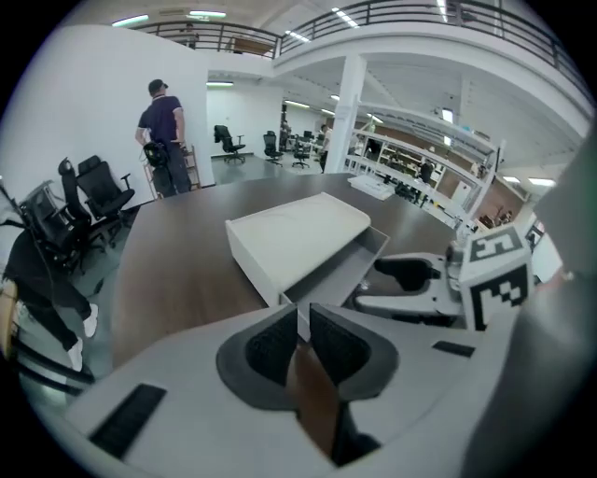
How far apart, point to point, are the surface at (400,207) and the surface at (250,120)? 489.2 cm.
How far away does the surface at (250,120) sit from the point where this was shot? 345.8 cm.
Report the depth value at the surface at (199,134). 148.0 cm.
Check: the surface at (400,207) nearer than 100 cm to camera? Yes.
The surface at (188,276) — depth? 20.4 cm.
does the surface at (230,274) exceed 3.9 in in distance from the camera Yes.
